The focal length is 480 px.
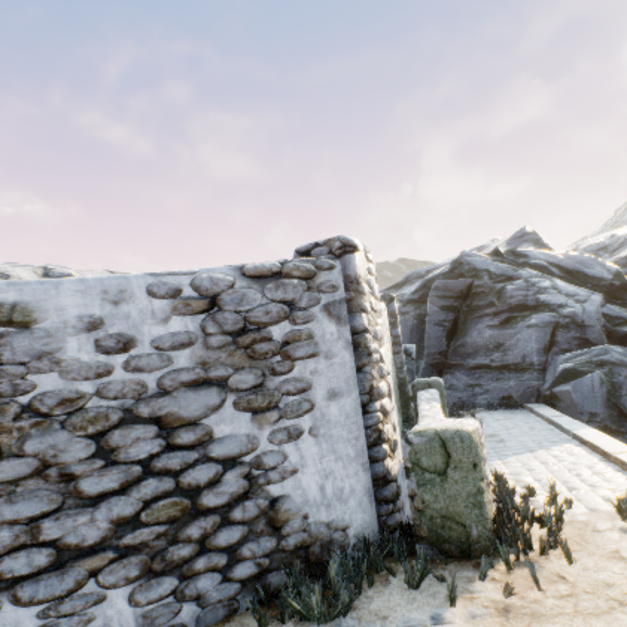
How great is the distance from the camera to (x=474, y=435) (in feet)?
14.1

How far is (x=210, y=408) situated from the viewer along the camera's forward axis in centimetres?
416

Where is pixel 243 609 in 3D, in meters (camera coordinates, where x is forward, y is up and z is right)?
(4.03, -2.51, -0.57)

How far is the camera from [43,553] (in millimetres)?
3586

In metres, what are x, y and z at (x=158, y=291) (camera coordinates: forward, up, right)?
(4.15, 0.17, -1.26)

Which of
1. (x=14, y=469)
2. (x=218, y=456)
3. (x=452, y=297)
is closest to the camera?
(x=14, y=469)

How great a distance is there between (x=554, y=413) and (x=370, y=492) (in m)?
6.66

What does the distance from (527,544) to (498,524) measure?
312mm

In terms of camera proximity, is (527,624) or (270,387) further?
(270,387)

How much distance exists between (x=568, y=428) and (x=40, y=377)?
791 centimetres

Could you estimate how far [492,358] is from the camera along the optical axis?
12.7 m

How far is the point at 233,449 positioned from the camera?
418 centimetres

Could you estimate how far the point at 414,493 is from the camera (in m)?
4.41

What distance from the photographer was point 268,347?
4419 millimetres

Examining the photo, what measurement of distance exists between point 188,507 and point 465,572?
242 cm

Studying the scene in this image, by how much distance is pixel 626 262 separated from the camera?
19.5 m

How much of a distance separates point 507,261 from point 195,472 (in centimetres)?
1306

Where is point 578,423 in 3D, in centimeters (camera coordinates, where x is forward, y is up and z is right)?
(815, -203, 487)

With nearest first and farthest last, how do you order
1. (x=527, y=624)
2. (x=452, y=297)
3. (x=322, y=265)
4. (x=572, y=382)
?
1. (x=527, y=624)
2. (x=322, y=265)
3. (x=572, y=382)
4. (x=452, y=297)

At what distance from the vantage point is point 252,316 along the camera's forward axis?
4.40m

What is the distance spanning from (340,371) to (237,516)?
1.57 metres

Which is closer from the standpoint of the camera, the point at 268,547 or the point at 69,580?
the point at 69,580

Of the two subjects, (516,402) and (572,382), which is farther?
(516,402)
